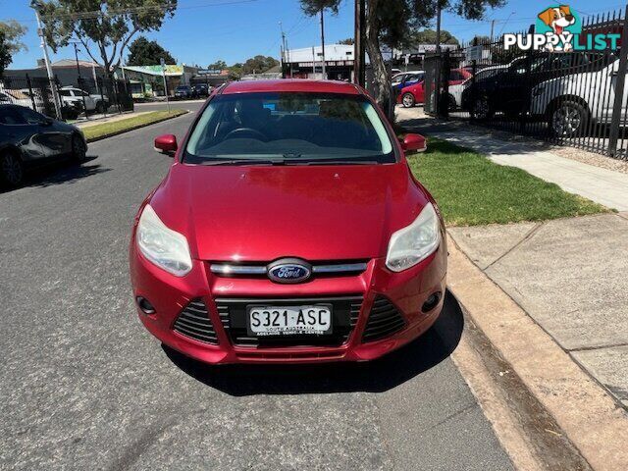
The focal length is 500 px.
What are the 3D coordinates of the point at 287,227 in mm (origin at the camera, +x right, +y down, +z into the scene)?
(-139, -43, 2594)

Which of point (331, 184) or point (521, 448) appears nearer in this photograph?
point (521, 448)

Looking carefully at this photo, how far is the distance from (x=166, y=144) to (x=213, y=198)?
5.47 feet

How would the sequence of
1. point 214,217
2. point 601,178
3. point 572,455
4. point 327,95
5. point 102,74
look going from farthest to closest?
point 102,74 → point 601,178 → point 327,95 → point 214,217 → point 572,455

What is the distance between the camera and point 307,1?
17.4 meters

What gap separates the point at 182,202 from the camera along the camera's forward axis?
289 cm

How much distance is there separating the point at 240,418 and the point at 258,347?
1.32ft

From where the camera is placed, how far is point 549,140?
10.3 metres

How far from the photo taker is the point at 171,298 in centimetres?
254

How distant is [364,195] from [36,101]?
2647cm

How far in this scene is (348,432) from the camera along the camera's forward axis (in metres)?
2.48

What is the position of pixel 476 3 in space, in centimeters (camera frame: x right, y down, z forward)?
(498, -712, 1542)

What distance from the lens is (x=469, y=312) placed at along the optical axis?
360 cm

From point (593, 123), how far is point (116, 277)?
30.7 ft

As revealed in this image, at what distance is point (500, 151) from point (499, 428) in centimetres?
802

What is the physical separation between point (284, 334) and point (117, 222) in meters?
4.43

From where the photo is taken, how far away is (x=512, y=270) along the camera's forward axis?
13.5 ft

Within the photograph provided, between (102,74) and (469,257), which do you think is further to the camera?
(102,74)

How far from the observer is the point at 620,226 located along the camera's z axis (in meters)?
4.93

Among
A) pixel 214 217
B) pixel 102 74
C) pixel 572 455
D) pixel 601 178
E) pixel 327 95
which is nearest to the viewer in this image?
pixel 572 455

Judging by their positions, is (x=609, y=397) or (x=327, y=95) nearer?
(x=609, y=397)

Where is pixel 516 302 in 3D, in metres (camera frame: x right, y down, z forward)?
(1.44, 0.48, 3.58)

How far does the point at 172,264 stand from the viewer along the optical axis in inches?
101
